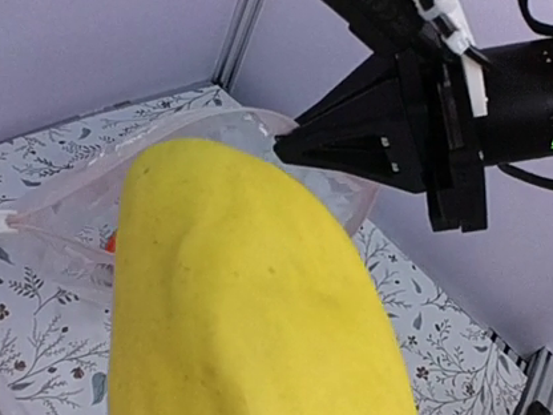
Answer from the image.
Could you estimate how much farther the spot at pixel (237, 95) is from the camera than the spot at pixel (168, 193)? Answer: Looks like 74.4 cm.
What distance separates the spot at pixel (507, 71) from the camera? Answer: I'd say 17.2 cm.
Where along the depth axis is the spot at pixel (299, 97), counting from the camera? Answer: Close to 74.7 cm.
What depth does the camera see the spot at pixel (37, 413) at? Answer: 33.2 cm or so.
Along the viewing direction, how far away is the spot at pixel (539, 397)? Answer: It's 53.8 cm away.
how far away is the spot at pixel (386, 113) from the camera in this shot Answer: Looks like 18.7 cm.
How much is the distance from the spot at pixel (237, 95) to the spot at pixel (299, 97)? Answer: Straight line: 14.1 cm.
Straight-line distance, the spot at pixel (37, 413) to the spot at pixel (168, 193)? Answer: Approximately 36.1 cm.
